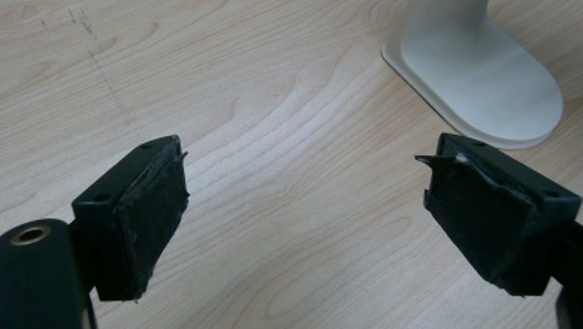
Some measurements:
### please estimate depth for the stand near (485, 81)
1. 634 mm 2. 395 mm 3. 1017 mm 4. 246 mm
4

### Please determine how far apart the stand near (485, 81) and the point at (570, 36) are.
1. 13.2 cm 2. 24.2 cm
1

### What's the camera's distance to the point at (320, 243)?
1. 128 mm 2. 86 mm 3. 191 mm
3

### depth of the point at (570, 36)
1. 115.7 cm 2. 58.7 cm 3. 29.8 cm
3

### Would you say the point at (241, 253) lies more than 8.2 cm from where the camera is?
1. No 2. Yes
2

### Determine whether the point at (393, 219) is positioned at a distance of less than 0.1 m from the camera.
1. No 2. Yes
1

